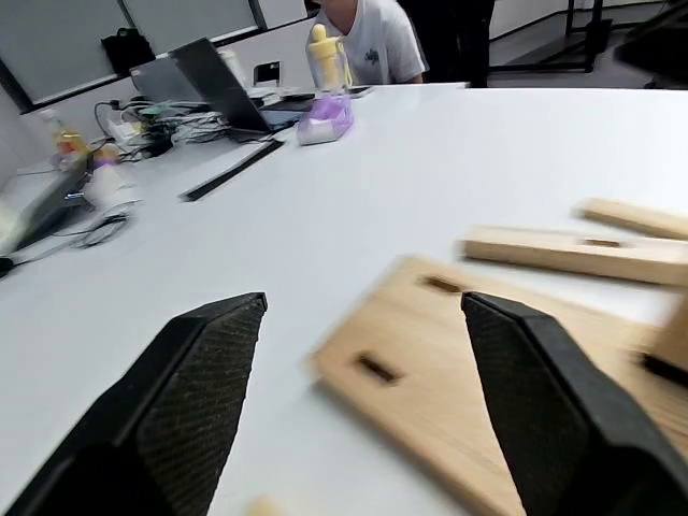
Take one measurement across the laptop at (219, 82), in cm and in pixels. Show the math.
Real size ≈ 34.6 cm
Edges: (175, 49), (279, 129)
Size in the image = √((279 - 175)² + (129 - 49)²) = 131 px
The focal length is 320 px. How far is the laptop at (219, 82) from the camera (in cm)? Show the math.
Distance = focal length × real size / size in the image = 320 × 34.6 / 131 = 84.5 cm
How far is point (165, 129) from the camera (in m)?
1.109
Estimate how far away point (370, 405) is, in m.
0.197
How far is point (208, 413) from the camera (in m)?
0.067
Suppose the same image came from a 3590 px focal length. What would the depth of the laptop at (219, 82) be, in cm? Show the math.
Distance = focal length × real size / size in the image = 3590 × 34.6 / 131 = 948.2 cm
